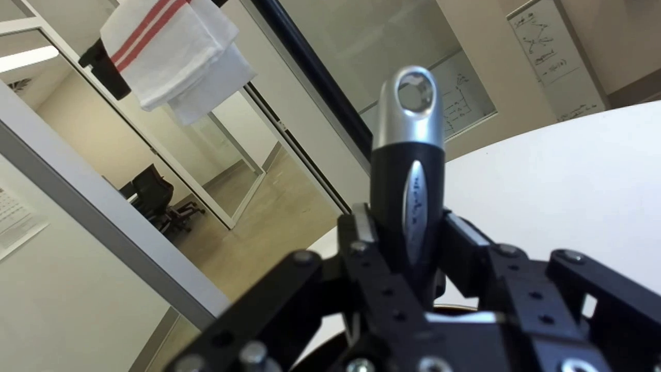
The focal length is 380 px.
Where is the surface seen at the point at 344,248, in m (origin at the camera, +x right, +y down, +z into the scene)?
(0.005, 0.021, 0.128)

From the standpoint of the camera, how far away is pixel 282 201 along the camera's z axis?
336.3cm

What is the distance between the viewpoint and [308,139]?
1.788 metres

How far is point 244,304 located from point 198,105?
1.761 feet

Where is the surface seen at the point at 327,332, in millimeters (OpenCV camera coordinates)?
(-3, 175, 454)

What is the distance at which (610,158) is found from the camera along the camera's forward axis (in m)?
0.384

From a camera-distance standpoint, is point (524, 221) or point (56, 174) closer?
point (524, 221)

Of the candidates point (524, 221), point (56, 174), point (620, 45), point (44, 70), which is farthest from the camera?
point (44, 70)

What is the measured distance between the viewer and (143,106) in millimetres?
507

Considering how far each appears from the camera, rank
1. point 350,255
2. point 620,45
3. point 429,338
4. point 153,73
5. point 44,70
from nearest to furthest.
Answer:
1. point 429,338
2. point 350,255
3. point 153,73
4. point 620,45
5. point 44,70

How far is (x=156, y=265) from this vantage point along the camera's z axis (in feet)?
2.660

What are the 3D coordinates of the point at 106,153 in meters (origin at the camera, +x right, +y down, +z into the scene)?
(-2.265, -0.333, 3.854)

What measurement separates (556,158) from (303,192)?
9.256 ft

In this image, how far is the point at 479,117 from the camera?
1.634 metres

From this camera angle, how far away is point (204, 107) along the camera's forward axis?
588 millimetres

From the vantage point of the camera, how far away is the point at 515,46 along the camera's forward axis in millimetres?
1416

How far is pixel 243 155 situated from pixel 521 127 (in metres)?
3.240

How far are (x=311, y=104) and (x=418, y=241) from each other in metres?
1.595

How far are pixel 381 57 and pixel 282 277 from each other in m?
1.655

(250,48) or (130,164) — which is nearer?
(250,48)

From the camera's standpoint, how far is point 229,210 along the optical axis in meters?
4.046

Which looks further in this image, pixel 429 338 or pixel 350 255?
pixel 350 255

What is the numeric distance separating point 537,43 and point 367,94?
70.9 cm
